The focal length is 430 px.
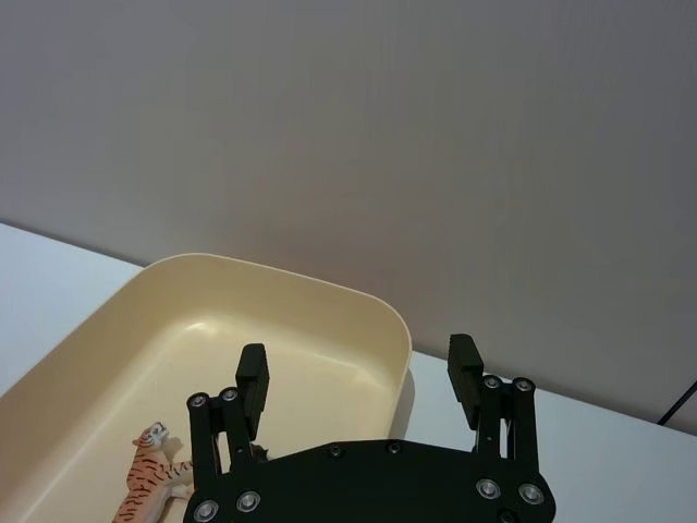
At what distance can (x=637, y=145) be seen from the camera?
0.719 feet

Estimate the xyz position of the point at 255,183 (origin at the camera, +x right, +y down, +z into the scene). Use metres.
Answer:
(-0.074, -0.063, 0.347)

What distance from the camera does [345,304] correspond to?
35.9 centimetres

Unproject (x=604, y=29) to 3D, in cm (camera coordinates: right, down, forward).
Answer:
(11.8, -10.6, 19.4)

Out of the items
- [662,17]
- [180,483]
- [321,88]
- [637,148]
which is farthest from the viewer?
[180,483]

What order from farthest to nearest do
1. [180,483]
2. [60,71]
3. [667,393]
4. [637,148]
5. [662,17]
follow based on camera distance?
[60,71]
[667,393]
[180,483]
[637,148]
[662,17]

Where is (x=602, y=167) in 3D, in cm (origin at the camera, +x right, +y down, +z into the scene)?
(14.0, -5.2, 23.3)

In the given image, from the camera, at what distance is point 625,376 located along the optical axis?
32.6 centimetres

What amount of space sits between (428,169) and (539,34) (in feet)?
0.32

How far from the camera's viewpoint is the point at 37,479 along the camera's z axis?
0.31 meters

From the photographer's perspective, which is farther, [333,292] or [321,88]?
[333,292]

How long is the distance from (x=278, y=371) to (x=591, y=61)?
32.0 cm

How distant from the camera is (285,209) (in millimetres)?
353

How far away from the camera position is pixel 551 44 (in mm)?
206

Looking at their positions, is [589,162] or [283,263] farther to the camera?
[283,263]

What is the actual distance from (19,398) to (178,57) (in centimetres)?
25.9

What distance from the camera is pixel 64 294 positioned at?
466mm

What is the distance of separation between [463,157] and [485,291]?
0.370ft

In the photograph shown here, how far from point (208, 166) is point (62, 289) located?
0.26 m

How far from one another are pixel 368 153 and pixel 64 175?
350 millimetres

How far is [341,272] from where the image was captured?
1.240ft

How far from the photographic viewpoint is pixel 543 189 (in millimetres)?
255

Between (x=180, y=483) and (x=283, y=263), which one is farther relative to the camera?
(x=283, y=263)
